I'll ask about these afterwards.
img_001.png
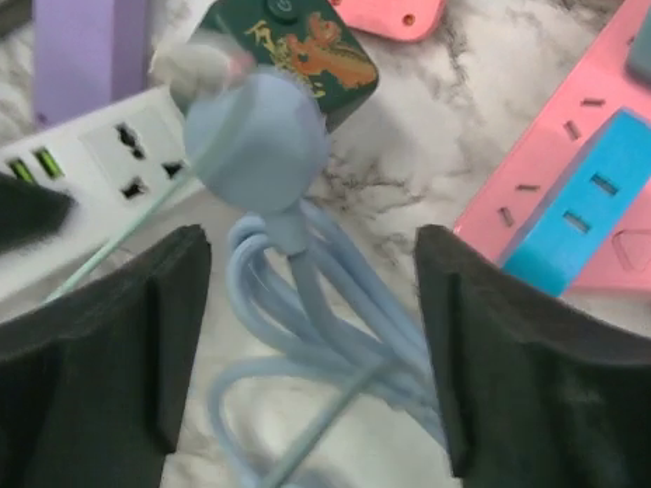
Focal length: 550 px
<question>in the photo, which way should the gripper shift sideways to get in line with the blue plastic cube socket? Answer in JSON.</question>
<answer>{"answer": "right"}</answer>
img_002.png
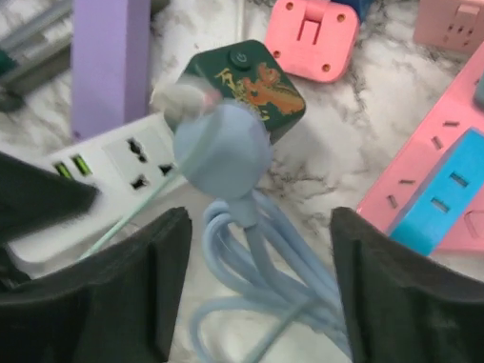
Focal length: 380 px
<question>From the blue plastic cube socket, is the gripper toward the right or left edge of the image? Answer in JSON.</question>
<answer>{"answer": "left"}</answer>
